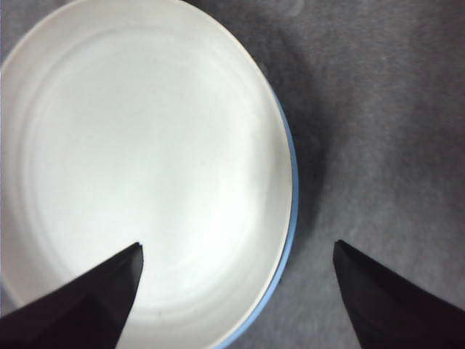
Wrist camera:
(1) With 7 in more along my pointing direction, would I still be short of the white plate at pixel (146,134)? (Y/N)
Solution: N
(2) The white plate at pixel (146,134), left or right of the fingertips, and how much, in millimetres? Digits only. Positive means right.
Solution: -61
